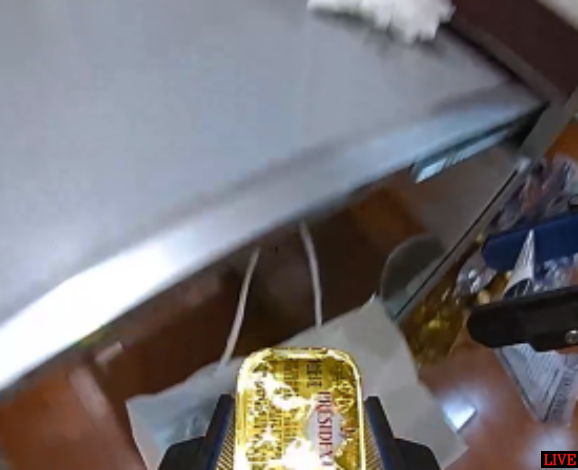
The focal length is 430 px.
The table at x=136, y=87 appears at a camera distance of nineteen centimetres.
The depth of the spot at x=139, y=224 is fifteen centimetres.
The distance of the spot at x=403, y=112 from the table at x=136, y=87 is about thirteen centimetres.
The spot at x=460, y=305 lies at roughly seventy-nine centimetres from the camera.
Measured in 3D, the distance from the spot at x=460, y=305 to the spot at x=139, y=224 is seventy-seven centimetres.
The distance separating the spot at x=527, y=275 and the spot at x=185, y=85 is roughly eighteen centimetres.
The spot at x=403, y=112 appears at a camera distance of twenty-one centimetres.
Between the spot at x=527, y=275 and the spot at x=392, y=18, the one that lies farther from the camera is the spot at x=392, y=18.
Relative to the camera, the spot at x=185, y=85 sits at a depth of twenty centimetres.
